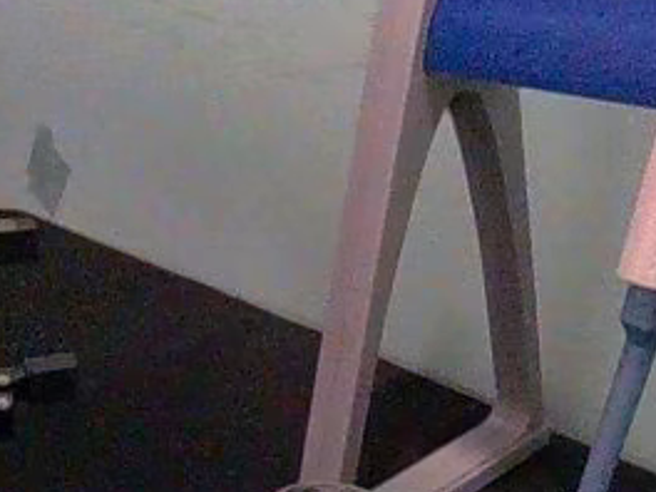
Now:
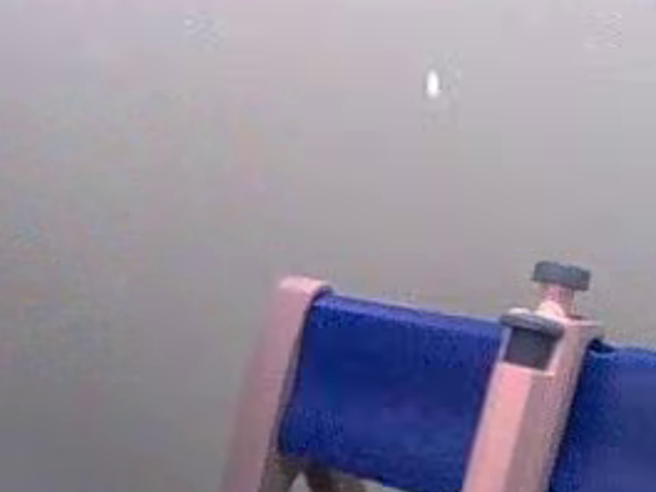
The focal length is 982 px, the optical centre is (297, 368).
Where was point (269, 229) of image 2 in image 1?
out of view
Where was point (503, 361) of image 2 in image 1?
out of view
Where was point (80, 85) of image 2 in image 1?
out of view
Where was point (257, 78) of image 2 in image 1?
out of view
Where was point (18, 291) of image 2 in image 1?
out of view
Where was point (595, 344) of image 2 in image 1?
out of view
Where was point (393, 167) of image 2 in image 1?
out of view
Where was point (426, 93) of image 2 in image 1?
out of view
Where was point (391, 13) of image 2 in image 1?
out of view
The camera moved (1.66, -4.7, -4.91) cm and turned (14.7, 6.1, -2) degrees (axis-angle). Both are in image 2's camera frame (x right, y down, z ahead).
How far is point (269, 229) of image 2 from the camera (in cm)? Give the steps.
In image 1: out of view, so can't triangulate
Estimated depth ≈ 56.4 cm
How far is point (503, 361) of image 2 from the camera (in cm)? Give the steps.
In image 1: out of view, so can't triangulate
Estimated depth ≈ 31.3 cm
